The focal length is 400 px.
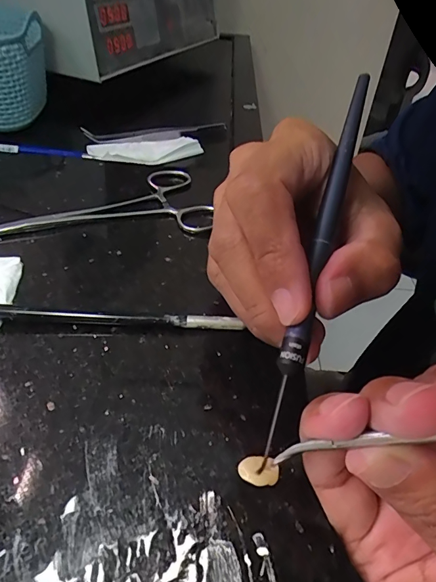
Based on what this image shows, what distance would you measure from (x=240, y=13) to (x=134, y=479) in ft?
2.799

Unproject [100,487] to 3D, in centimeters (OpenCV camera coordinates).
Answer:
(-3.9, 6.5, 13.4)

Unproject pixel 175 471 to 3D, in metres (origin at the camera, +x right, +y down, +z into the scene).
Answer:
(-0.015, 0.063, 0.140)

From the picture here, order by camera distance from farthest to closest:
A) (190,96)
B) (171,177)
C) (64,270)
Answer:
(190,96)
(171,177)
(64,270)

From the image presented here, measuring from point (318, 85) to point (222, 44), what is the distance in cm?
38.7

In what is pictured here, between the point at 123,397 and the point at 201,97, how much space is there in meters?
0.618

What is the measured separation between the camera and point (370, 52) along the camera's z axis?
0.981 m

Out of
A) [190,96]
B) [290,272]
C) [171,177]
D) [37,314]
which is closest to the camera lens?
[290,272]

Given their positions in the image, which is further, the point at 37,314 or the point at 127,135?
the point at 127,135

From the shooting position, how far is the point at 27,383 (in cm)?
16.1

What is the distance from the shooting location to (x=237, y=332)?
18.9 centimetres

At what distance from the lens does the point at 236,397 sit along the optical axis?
0.164 metres

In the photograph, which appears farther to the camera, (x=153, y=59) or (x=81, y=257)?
(x=153, y=59)

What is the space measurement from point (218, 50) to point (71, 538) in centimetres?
71.9

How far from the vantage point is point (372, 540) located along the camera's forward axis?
129mm

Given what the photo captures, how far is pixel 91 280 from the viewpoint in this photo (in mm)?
209

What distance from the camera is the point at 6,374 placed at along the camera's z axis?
163 mm

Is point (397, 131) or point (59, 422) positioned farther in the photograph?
point (397, 131)

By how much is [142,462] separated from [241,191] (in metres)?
0.098

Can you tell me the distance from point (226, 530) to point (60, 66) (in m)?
0.485

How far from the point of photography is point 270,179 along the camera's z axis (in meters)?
0.127

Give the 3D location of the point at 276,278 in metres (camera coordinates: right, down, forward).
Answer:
(0.018, -0.004, 0.127)

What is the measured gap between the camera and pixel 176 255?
23.0 cm
